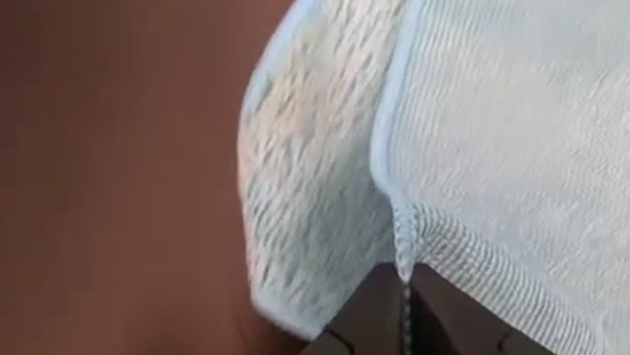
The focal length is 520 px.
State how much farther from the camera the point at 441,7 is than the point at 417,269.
The point at 441,7 is 46 mm farther back.
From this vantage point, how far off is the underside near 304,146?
I'd estimate 141 mm.
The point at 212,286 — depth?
146 mm, roughly.
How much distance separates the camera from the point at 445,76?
Maybe 145 mm.
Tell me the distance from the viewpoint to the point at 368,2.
It's roughly 145 mm from the lens.
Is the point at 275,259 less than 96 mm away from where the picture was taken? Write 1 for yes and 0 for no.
0
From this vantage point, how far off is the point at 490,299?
About 134 mm from the camera.
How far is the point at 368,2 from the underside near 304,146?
That's roughly 44 mm.
